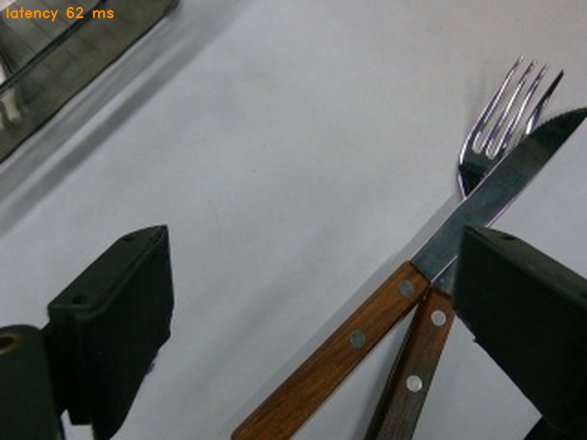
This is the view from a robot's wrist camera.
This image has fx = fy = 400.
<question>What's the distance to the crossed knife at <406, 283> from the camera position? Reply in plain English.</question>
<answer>Estimated at 6.4 in.</answer>
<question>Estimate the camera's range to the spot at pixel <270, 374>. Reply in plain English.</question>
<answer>I'd say 6.2 in.</answer>
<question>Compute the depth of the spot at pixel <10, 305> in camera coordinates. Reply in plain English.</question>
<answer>Its depth is about 6.4 in.</answer>
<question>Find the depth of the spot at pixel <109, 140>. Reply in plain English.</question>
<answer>Approximately 7.0 in.</answer>
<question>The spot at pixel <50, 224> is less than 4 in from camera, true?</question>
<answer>no</answer>
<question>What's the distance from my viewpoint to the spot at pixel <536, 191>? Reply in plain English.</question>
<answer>7.0 in.</answer>
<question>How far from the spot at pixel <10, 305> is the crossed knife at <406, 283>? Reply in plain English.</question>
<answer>That's roughly 6.5 in.</answer>
